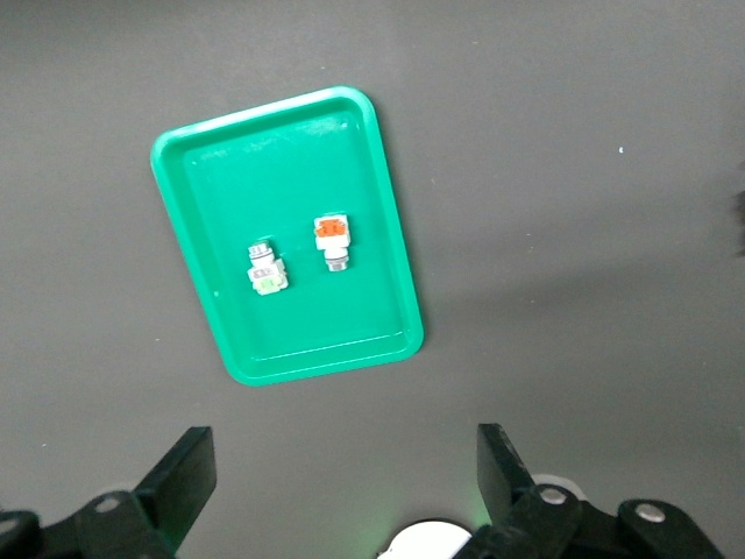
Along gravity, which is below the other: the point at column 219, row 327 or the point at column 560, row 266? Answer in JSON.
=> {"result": "point at column 560, row 266"}
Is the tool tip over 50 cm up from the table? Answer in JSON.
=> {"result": false}
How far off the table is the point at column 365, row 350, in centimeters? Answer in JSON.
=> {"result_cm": 1.5}
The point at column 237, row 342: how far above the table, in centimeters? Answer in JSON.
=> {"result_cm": 1.6}
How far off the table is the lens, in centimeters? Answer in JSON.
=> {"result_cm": 54.3}
